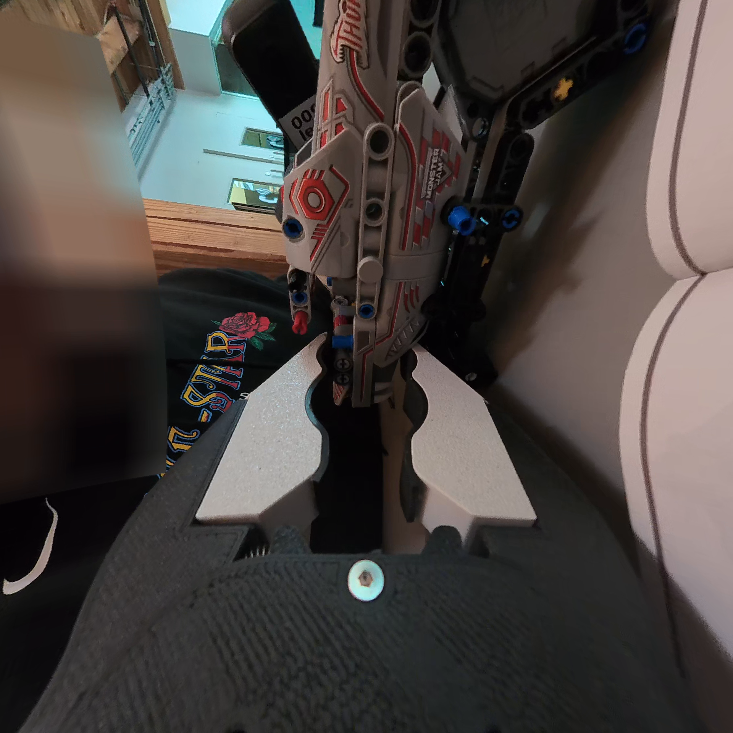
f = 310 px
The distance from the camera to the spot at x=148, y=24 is 364.8 centimetres.
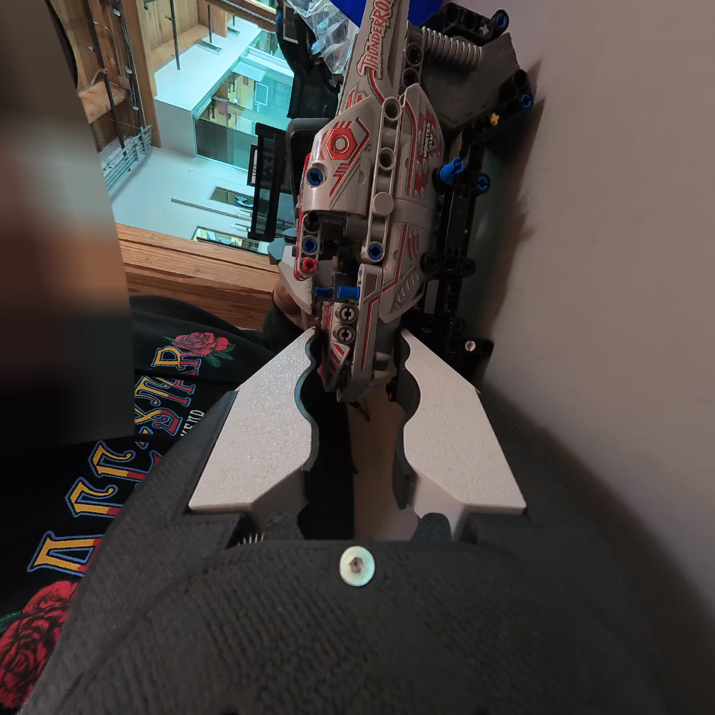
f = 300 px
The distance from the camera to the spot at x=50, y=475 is 19.8 centimetres.
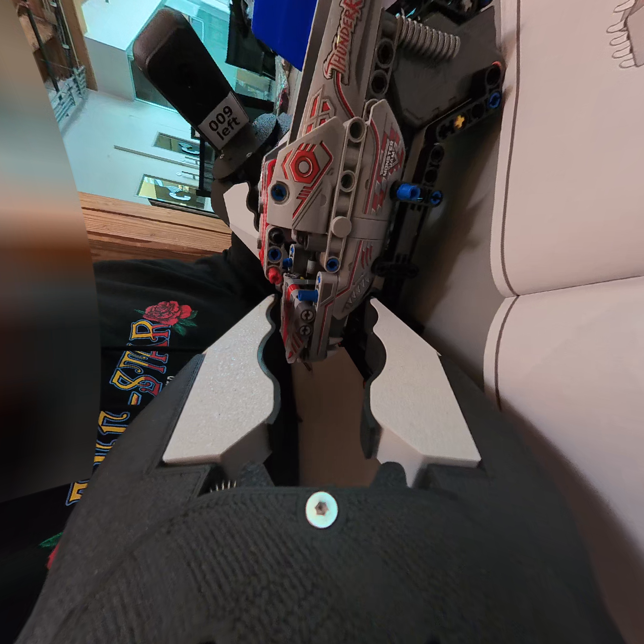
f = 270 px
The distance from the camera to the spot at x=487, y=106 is 10.6 centimetres.
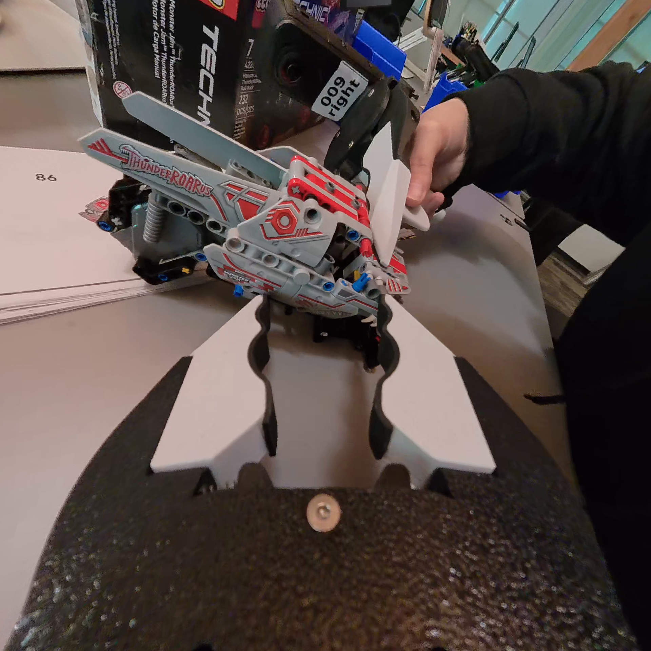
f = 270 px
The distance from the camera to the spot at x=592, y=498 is 22.3 centimetres.
